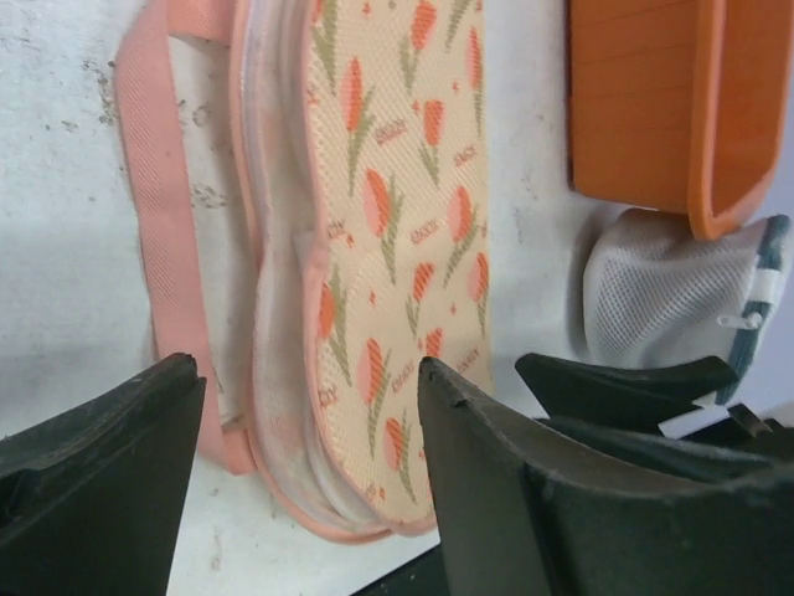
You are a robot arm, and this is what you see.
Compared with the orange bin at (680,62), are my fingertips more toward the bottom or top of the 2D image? The fingertips are closer to the bottom edge than the orange bin at (680,62).
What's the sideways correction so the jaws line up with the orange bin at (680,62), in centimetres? Estimate: 23.4 centimetres right.
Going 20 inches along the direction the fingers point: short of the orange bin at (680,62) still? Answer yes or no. no
